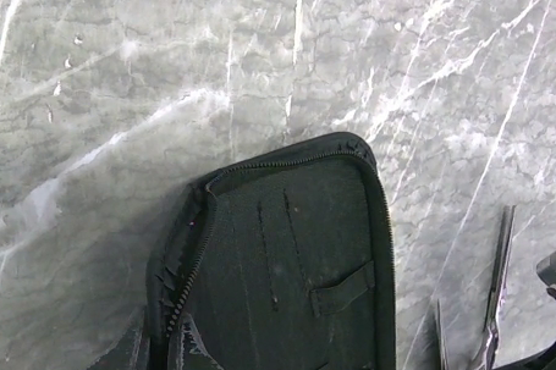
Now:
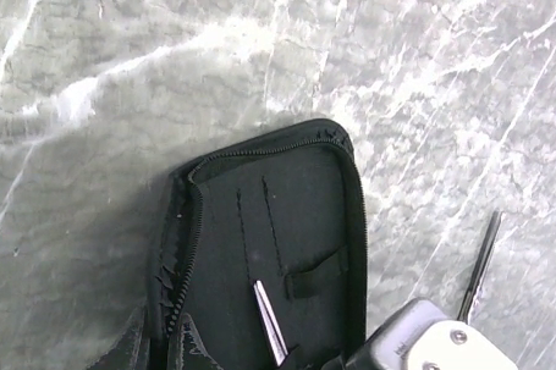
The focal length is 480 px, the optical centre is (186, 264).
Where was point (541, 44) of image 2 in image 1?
[524, 30]
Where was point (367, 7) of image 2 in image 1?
[324, 43]
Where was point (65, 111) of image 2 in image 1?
[31, 216]
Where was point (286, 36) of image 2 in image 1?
[244, 91]
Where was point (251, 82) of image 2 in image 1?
[215, 144]
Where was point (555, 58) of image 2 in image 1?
[542, 39]
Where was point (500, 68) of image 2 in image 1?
[482, 65]
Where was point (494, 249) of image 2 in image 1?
[512, 244]
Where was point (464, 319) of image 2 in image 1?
[493, 320]
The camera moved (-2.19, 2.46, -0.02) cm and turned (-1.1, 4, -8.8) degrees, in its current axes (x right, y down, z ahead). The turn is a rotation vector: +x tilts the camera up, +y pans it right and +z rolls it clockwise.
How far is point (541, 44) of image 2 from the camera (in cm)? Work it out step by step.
Match in image 1: (524, 30)
Lens distortion: too large to triangulate
Depth by eye: about 32.0 cm
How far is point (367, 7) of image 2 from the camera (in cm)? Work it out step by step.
Match in image 1: (324, 43)
Lens distortion: small
Corrected for the turn = (324, 43) rotated by (1.1, -4, 8.8) degrees = (322, 57)
Shift in y = 57 - 7 = 50 px
Pixels from centre = 57 - 264 = -207 px
Depth = (focal length * move down - pixels from centre * move ahead) / shift = (480 * 2.46 - (-207) * (-0.02)) / 50 = (1180.8 - 4.14) / 50 = 1176.66 / 50 = 23.5 cm
